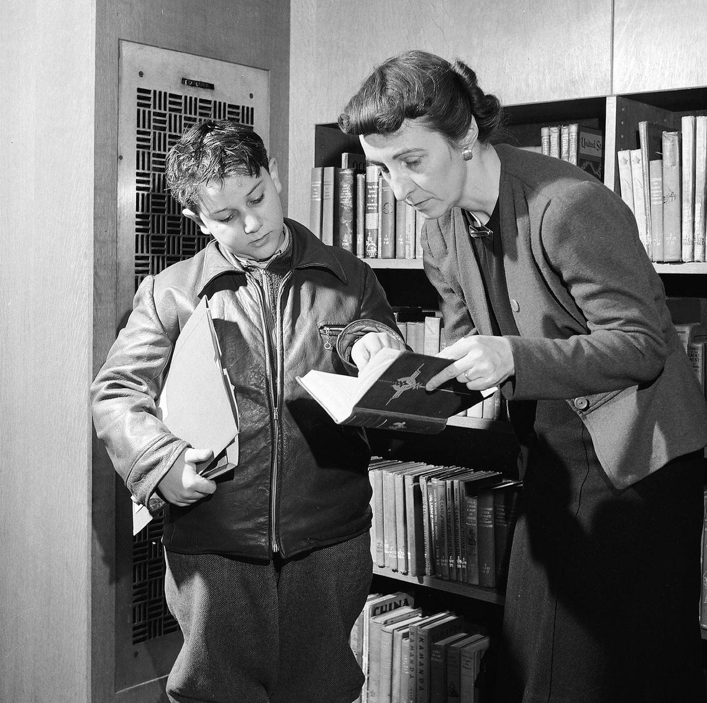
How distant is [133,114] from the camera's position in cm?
248

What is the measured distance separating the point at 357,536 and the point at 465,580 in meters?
0.62

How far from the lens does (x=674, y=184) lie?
2144 mm

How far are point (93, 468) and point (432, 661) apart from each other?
106cm

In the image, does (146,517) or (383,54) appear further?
(383,54)

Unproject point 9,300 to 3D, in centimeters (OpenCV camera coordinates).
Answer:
(-97, -14, 263)

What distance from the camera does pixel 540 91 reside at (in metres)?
2.33

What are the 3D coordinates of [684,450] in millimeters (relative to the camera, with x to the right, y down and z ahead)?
(565, 169, 1619)

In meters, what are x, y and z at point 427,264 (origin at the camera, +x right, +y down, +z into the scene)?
(0.15, -0.18, 1.92)

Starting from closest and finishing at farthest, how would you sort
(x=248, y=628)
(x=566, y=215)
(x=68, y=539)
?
(x=566, y=215), (x=248, y=628), (x=68, y=539)

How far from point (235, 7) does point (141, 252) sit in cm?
80

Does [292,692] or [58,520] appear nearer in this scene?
[292,692]

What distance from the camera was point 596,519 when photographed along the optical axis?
1.66 metres

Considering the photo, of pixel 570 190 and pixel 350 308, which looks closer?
pixel 570 190

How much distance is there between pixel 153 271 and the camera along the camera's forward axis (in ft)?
8.40

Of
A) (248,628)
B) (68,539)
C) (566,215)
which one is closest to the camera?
(566,215)

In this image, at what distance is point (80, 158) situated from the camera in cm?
242

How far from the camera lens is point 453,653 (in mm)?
2563

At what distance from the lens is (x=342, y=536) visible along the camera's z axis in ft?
6.48

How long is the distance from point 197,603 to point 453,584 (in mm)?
868

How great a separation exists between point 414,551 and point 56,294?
1.19m

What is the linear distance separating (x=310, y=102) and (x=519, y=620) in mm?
1695

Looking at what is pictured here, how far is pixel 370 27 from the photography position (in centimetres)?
266
